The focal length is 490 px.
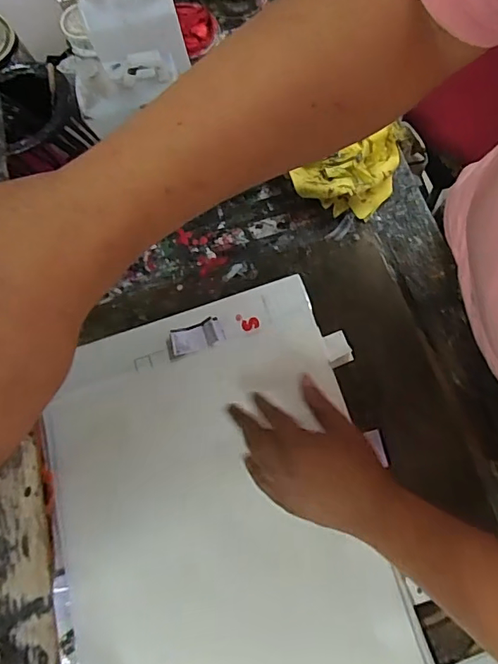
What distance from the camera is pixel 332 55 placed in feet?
0.680

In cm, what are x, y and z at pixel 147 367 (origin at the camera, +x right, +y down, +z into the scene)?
(-11.1, 2.8, 60.8)

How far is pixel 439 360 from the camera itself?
1.869 ft

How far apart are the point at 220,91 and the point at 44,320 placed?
0.378 ft

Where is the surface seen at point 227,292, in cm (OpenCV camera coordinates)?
(-2.2, -5.7, 61.0)

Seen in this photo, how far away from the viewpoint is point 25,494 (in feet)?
0.670

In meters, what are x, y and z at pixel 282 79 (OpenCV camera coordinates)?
(0.015, -0.117, 0.204)

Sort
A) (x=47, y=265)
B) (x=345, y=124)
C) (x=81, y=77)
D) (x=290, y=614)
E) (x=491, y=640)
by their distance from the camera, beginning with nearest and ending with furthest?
(x=47, y=265)
(x=345, y=124)
(x=491, y=640)
(x=81, y=77)
(x=290, y=614)

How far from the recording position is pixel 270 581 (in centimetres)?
56.5

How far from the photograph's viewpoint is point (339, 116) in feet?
0.749

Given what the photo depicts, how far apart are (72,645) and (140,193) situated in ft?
1.696

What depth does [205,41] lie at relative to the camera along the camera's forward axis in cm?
60.8

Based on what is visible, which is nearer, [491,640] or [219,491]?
[491,640]

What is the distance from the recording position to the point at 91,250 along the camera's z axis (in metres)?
0.184

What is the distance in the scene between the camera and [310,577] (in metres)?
0.561

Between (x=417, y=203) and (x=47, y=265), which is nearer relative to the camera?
(x=47, y=265)

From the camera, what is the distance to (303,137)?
22.9 cm

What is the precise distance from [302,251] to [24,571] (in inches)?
18.60

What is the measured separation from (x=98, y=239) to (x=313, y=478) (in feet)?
1.140

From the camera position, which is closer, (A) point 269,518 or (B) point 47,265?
(B) point 47,265

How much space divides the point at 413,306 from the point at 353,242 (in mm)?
110

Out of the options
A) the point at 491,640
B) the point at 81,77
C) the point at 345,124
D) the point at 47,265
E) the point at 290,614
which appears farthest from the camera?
the point at 290,614

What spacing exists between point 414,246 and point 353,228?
81mm
